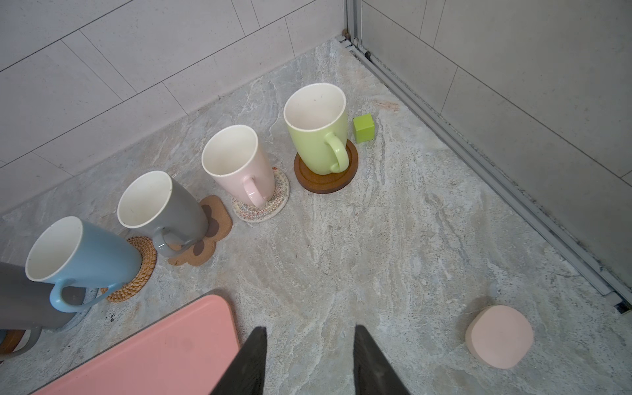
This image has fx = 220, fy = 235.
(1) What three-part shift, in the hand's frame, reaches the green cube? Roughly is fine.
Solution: Right 9 cm, up 4 cm and forward 32 cm.
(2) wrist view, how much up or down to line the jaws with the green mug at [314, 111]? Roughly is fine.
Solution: Up 6 cm.
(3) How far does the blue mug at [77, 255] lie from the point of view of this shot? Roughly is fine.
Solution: 28 cm.
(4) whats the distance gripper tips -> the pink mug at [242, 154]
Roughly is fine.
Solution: 29 cm.
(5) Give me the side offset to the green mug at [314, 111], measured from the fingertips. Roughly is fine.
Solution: Right 1 cm.
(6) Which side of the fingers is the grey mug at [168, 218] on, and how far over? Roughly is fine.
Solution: Left 18 cm.
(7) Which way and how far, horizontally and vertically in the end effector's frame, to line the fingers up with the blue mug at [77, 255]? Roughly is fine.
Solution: Left 29 cm and down 9 cm.
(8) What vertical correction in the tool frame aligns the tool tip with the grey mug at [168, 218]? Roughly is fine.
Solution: Down 5 cm.
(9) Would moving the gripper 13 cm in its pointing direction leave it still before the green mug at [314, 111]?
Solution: Yes.
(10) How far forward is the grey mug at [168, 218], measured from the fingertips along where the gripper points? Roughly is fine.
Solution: 19 cm.
